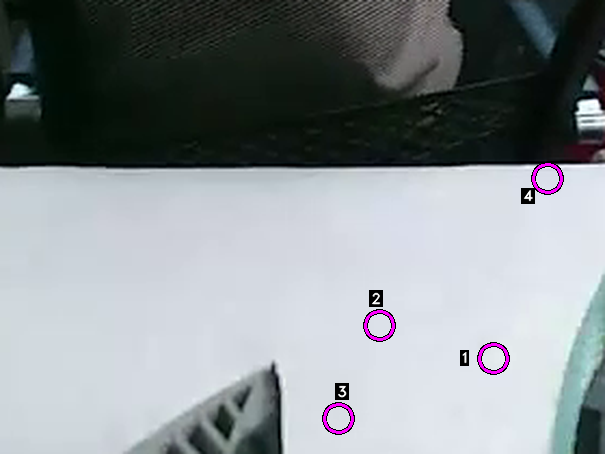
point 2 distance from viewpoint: 42.3 cm.
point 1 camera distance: 40.7 cm.
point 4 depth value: 49.9 cm.
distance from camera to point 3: 38.6 cm.
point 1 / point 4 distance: 13.1 cm.
